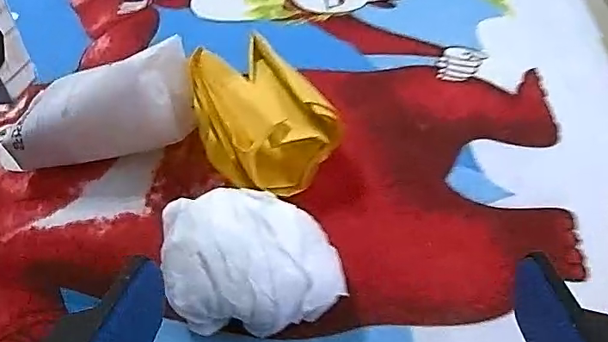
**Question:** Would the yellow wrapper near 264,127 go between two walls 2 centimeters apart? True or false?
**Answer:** false

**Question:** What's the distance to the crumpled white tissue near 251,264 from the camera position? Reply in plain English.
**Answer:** Approximately 12.6 centimeters.

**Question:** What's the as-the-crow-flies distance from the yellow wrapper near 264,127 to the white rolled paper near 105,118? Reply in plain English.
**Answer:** I get 5.7 centimeters.

